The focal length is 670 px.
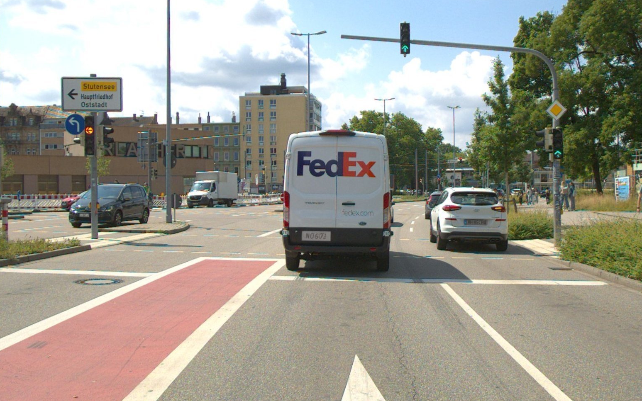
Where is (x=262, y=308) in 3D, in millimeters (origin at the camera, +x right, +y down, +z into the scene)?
(-751, 1334, 8766)

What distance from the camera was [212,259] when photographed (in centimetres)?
1465

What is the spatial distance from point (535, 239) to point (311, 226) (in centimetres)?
1162

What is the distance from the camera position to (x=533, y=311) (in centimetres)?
848

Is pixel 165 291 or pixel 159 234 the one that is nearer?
pixel 165 291

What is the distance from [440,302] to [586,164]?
5202cm

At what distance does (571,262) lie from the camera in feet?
46.2

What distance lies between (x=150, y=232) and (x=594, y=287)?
15.8 metres

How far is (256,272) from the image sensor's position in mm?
12392

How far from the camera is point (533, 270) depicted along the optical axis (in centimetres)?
1294

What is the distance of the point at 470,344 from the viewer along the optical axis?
6750 mm

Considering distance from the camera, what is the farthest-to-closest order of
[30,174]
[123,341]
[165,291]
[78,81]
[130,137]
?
[130,137] > [30,174] > [78,81] > [165,291] > [123,341]

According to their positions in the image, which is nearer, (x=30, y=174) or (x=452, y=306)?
(x=452, y=306)

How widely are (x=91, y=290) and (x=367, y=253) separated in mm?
5162

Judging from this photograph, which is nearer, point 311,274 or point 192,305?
point 192,305

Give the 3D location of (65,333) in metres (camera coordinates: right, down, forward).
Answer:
(-2.61, 1.30, 7.01)

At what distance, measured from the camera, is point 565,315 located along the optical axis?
27.0 ft

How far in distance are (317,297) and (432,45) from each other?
1098 cm

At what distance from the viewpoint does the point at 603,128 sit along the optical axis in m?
46.7

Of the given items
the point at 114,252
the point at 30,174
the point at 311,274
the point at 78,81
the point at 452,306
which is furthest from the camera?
the point at 30,174

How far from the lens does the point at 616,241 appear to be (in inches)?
481

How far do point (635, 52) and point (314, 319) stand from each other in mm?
50808

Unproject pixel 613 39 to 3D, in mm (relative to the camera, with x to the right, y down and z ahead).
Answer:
(20154, -10622, 45265)
